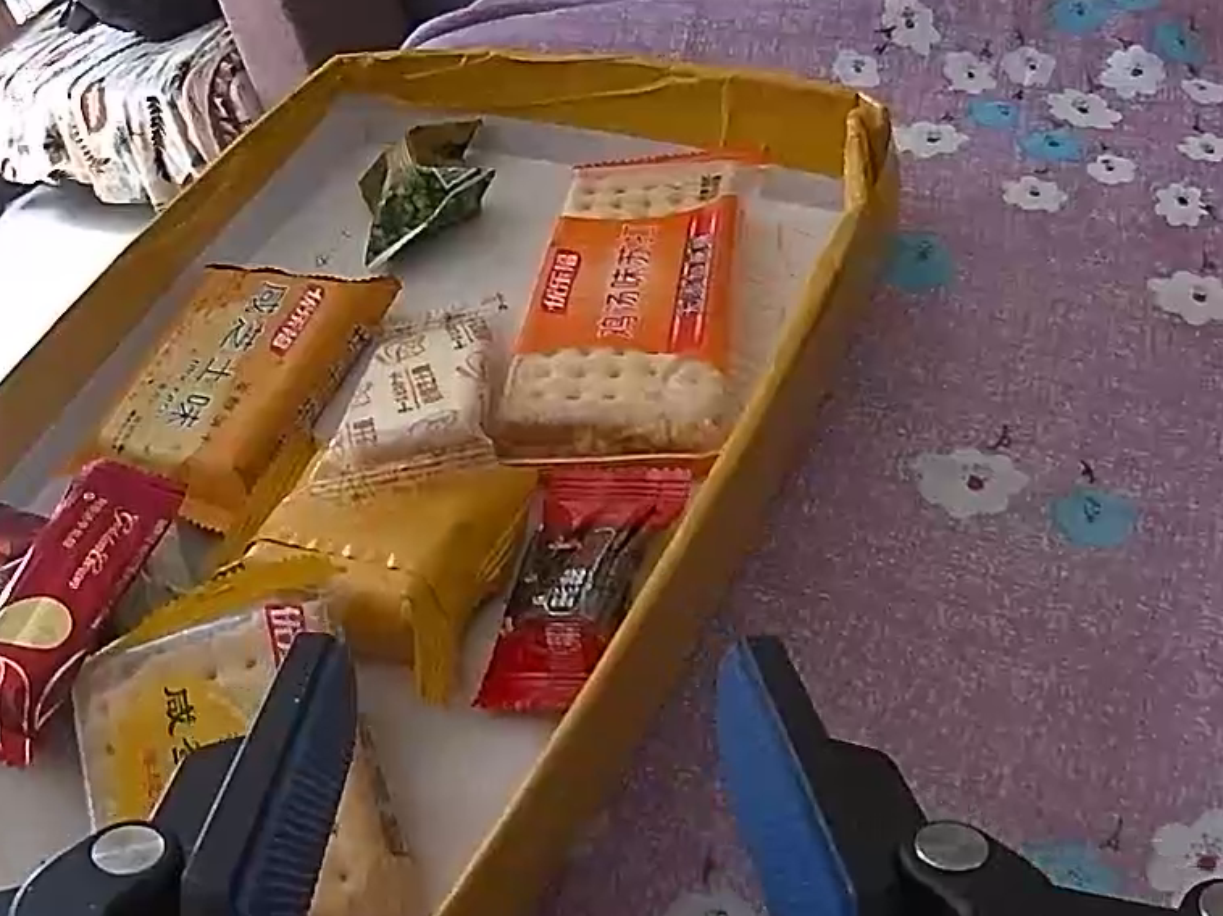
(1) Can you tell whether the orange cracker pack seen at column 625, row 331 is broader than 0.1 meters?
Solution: No
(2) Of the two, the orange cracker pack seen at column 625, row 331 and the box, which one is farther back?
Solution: orange cracker pack
